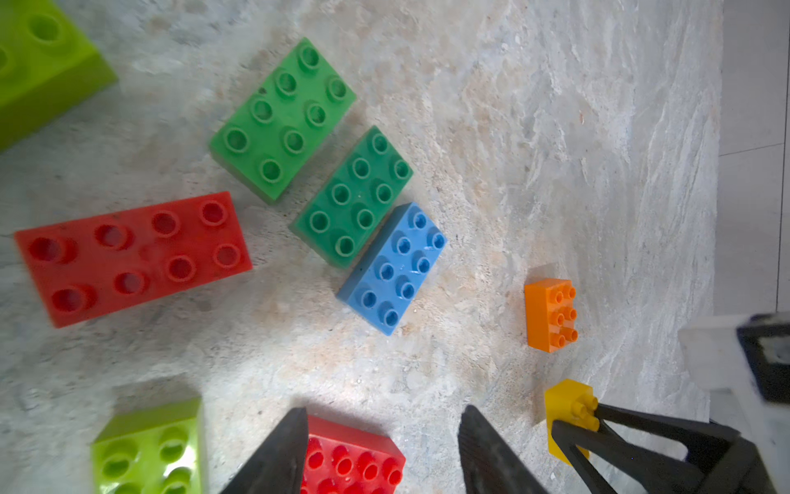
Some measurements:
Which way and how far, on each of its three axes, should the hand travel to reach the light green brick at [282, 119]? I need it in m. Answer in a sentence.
That's 0.043 m left, 0.084 m up and 0.066 m forward.
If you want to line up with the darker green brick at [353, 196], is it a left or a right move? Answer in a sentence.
I'd say left.
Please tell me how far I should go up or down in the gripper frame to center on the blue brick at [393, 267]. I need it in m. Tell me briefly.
Target offset 0.021 m up.
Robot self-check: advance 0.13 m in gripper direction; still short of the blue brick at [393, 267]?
Nope
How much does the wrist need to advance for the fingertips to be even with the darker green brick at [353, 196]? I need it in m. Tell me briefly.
0.067 m along the approach axis.
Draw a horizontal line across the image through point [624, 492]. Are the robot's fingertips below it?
Nope.
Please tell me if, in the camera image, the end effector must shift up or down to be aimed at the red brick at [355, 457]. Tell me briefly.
Down.
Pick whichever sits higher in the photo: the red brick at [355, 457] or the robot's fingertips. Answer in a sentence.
The robot's fingertips are higher in the photo.
